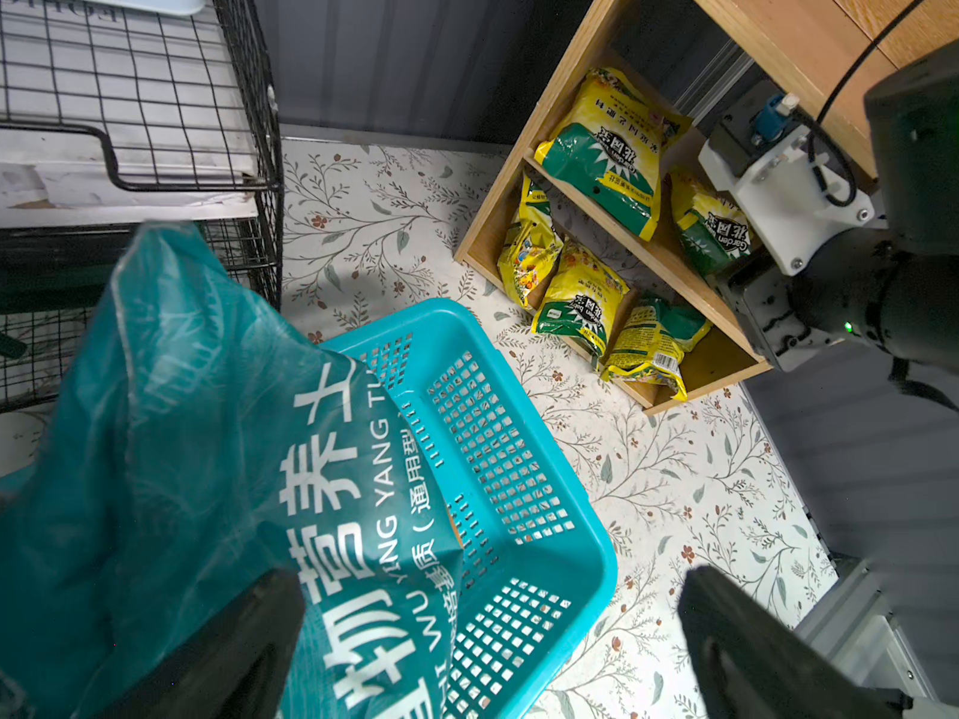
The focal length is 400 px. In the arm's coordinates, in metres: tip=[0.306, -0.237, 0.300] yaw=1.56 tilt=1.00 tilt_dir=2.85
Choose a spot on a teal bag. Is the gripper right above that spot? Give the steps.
Teal bag: pixel (229, 460)
Where the gripper would land: (407, 585)
Error right in the image ≈ -0.068 m
Error up in the image ≈ 0.034 m
Image right, in the arm's axes = (cos(yaw), sin(yaw)) = (cos(1.56), sin(1.56)) = (0.011, 1.000)
Image up, in the arm's axes = (-sin(yaw), cos(yaw)) = (-1.000, 0.011)
Move = error right · image right + error up · image up = -0.068 · (0.011, 1.000) + 0.034 · (-1.000, 0.011) = (-0.035, -0.068) m
New position = tip + move = (0.306, -0.237) + (-0.035, -0.068) = (0.271, -0.305) m
Distance to move = √((-0.035)² + (-0.068)²) = 0.076 m
Lined up (within 0.02 m)? 0.076 ≥ 0.02, so no
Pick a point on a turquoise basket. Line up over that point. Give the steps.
Turquoise basket: pixel (540, 577)
Where the gripper would land: (407, 585)
Error right in the image ≈ 0.152 m
Error up in the image ≈ 0.004 m
Image right, in the arm's axes = (cos(yaw), sin(yaw)) = (cos(1.56), sin(1.56)) = (0.011, 1.000)
Image up, in the arm's axes = (-sin(yaw), cos(yaw)) = (-1.000, 0.011)
Move = error right · image right + error up · image up = 0.152 · (0.011, 1.000) + 0.004 · (-1.000, 0.011) = (-0.002, 0.152) m
New position = tip + move = (0.306, -0.237) + (-0.002, 0.152) = (0.304, -0.085) m
Distance to move = √((-0.002)² + 0.152²) = 0.152 m
Lined up already (within 0.02 m)? 0.152 ≥ 0.02, so no
